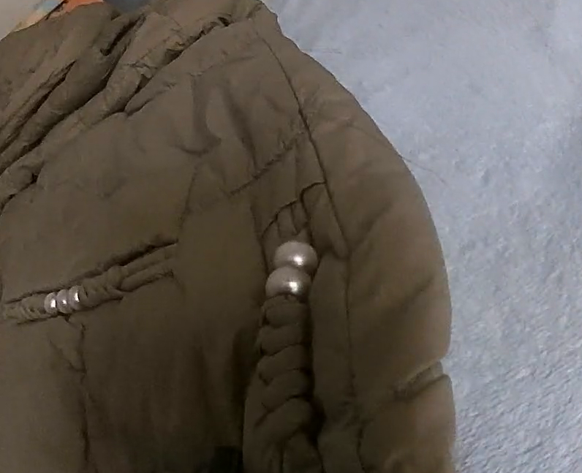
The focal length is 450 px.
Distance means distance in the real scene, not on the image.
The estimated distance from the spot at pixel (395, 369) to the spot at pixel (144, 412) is 3.5 inches.
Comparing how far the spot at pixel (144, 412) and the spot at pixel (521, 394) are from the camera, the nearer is the spot at pixel (521, 394).
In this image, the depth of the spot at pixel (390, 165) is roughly 4.7 inches.
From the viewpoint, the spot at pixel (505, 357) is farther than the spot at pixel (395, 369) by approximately 1.2 inches.
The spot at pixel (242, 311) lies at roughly 4.9 inches from the camera.
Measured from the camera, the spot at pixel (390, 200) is 4.3 inches away.
